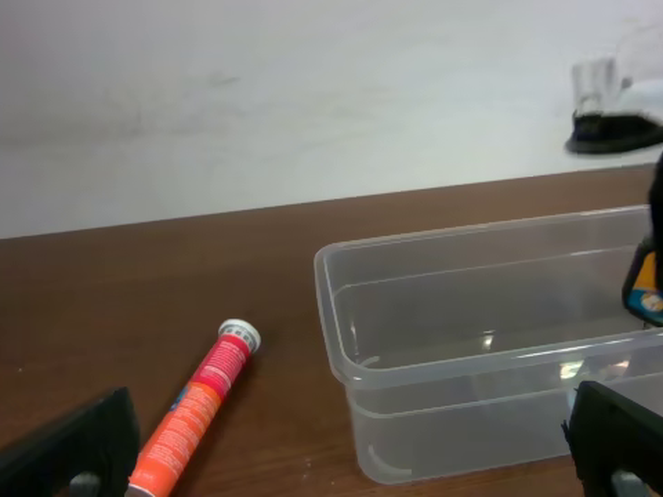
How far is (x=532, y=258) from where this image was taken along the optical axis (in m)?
0.333

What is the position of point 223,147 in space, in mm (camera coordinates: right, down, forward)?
(-140, -132, 595)

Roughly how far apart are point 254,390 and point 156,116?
0.389m

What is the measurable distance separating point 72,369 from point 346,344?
22.6 centimetres

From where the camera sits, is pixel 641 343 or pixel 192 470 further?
pixel 192 470

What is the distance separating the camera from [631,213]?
0.322 m

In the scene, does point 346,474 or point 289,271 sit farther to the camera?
point 289,271

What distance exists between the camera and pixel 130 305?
451 mm

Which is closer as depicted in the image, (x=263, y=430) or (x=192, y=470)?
(x=192, y=470)

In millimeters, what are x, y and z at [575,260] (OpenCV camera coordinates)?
(190, 9, 338)

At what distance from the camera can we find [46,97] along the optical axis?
548mm

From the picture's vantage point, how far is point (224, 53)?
0.544 m

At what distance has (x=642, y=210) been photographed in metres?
0.323

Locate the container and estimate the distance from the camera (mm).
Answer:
[467,430], 238 mm

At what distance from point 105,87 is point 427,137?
0.410 metres

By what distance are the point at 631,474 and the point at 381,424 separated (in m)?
0.166

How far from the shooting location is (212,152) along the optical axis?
59.6 cm

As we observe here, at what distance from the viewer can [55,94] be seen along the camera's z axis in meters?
0.547
